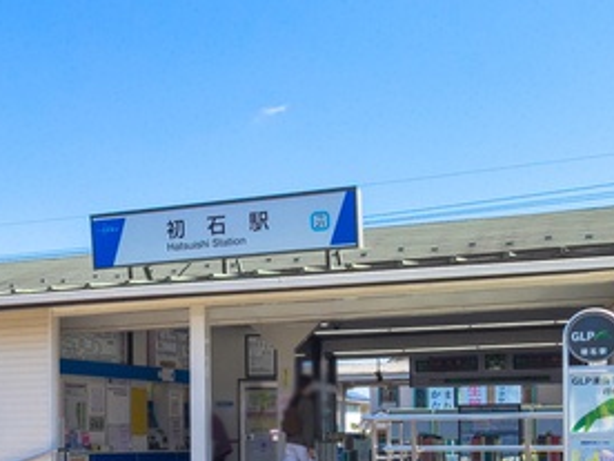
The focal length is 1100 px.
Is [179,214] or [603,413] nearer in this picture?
[603,413]

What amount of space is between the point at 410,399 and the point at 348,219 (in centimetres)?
505

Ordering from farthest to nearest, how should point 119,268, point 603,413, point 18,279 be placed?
point 18,279 > point 119,268 > point 603,413

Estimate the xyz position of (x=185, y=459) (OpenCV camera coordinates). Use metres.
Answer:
(-2.10, 4.01, 18.88)

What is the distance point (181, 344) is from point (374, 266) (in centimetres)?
758

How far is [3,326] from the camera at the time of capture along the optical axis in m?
14.5

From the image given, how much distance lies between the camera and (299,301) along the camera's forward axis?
13.5 metres

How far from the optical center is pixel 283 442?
16334 millimetres

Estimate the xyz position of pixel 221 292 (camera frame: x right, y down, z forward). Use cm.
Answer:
(-102, 74, 1303)

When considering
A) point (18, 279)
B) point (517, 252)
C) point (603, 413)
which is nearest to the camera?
point (603, 413)

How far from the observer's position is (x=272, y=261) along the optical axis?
15334 mm

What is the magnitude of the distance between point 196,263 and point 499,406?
5238 millimetres

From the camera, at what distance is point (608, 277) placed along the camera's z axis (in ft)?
39.2

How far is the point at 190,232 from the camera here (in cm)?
1380

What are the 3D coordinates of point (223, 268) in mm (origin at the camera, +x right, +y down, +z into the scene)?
(-1045, 472, 13752)

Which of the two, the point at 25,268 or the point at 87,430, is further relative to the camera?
the point at 25,268

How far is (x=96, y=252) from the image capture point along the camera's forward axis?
14264 mm

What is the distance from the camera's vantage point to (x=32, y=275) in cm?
1781

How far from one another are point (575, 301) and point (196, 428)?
459 centimetres

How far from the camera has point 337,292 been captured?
12999mm

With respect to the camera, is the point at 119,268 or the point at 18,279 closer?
the point at 119,268

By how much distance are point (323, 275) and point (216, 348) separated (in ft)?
20.9

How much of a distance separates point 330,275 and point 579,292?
275 cm
